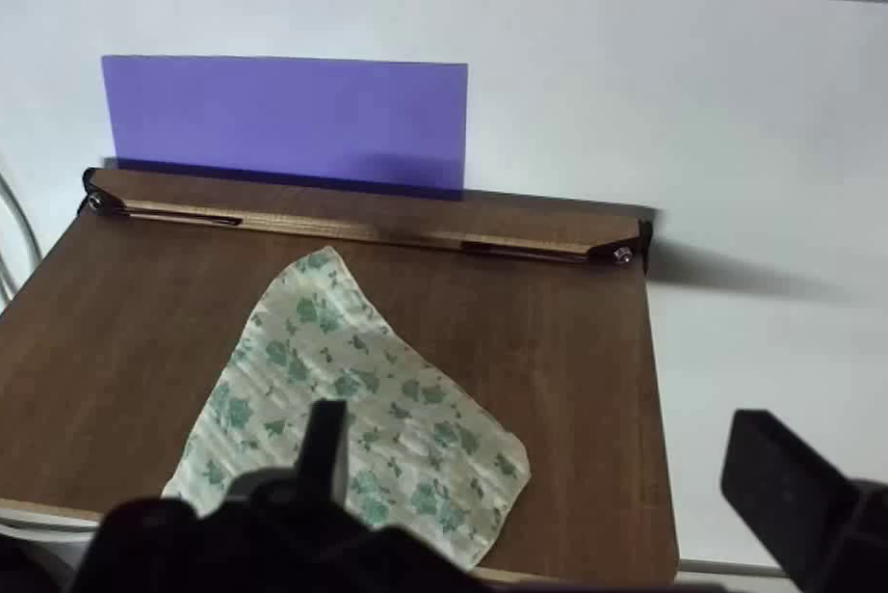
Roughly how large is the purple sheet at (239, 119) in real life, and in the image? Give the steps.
Actual span ≈ 25.8 cm
Edges: (110, 115), (464, 127)
Span in pixels = √((464 - 110)² + (127 - 115)²) = 354 px
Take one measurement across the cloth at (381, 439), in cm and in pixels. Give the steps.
Actual span ≈ 16.0 cm
Edges: (229, 361), (511, 506)
Span in pixels = √((511 - 229)² + (506 - 361)²) = 317 px
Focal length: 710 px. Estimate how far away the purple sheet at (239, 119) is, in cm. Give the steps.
Distance = focal length × actual span / span in pixels = 710 × 25.8 / 354 = 51.7 cm
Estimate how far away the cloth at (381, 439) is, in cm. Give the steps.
Distance = focal length × actual span / span in pixels = 710 × 16.0 / 317 = 35.8 cm
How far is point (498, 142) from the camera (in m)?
0.490
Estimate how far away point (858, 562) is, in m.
0.094
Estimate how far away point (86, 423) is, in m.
0.380
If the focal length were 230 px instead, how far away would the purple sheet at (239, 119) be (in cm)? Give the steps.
Distance = focal length × actual span / span in pixels = 230 × 25.8 / 354 = 16.8 cm
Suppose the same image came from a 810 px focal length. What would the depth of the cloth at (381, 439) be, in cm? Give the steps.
Distance = focal length × actual span / span in pixels = 810 × 16.0 / 317 = 40.9 cm
